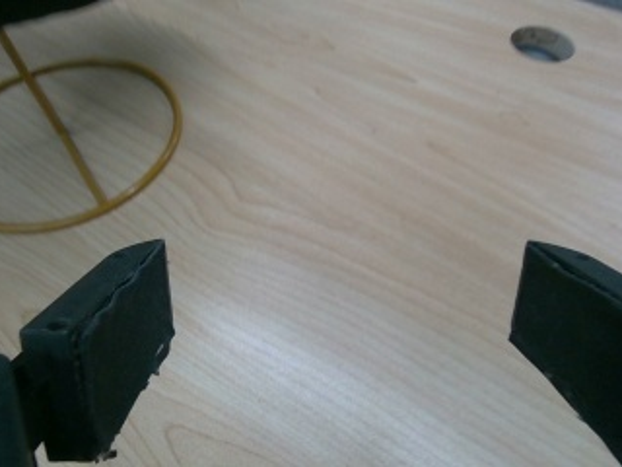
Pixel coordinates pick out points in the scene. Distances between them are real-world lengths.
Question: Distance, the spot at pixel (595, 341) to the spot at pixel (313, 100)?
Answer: about 0.263 m

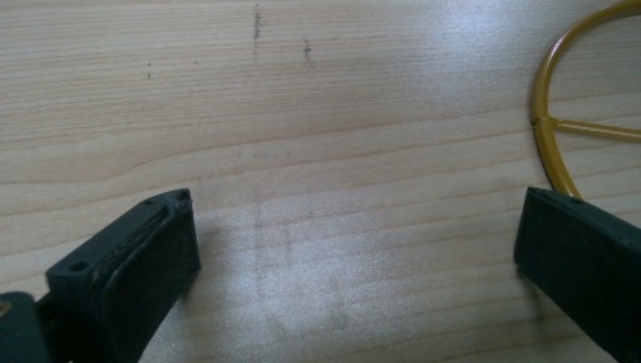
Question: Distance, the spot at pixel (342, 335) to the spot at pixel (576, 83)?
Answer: about 0.134 m

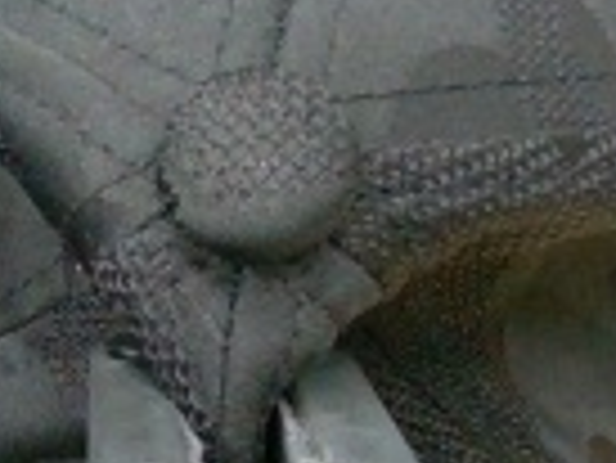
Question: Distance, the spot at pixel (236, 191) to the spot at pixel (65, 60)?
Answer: about 0.024 m

